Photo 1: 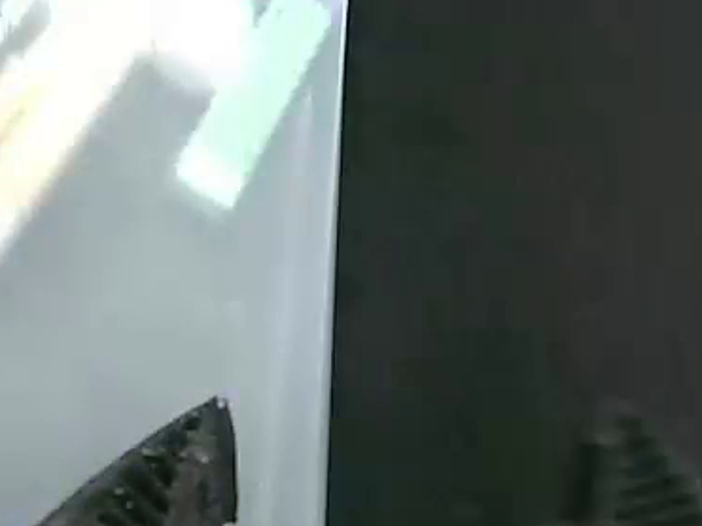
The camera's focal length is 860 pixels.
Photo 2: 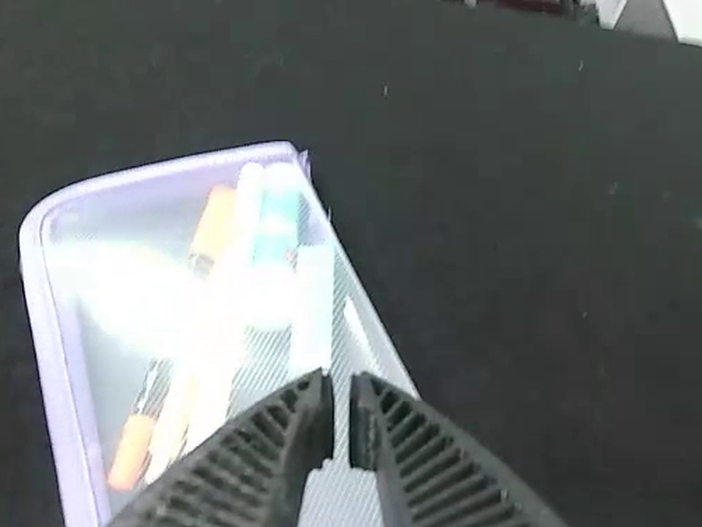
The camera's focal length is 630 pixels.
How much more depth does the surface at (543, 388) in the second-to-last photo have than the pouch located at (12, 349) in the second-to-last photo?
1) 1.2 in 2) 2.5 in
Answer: 2
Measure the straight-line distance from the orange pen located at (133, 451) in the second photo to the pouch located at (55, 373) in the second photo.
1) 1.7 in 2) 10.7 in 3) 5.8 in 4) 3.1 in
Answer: 1
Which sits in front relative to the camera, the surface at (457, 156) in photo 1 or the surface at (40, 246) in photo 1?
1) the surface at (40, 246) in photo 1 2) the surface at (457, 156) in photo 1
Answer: 1
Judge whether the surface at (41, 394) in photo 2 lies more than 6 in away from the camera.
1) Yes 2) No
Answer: 1
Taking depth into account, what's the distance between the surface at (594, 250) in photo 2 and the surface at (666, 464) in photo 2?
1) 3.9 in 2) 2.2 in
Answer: 1
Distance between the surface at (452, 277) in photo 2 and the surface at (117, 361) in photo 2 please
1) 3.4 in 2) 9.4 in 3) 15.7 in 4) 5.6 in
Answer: 4
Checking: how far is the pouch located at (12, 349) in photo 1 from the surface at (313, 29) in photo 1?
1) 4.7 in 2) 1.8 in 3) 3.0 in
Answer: 1
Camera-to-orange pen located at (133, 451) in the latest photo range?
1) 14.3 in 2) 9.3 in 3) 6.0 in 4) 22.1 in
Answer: 2
